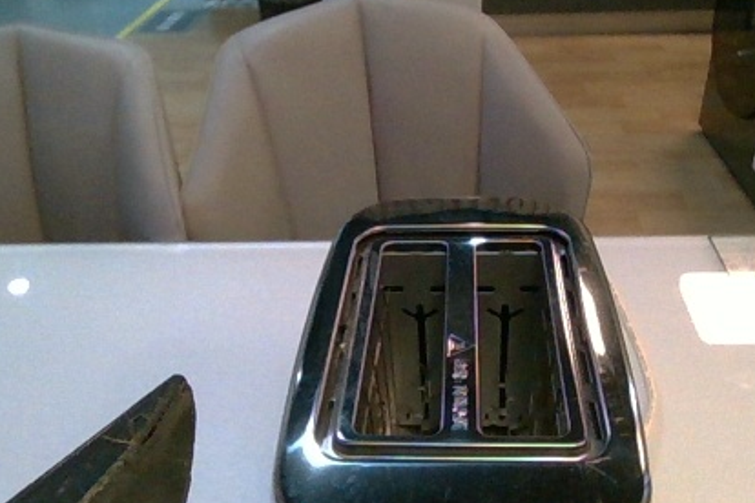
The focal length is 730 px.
Prompt: How far are the gripper fingertips from the toaster?
Response: 19.0cm

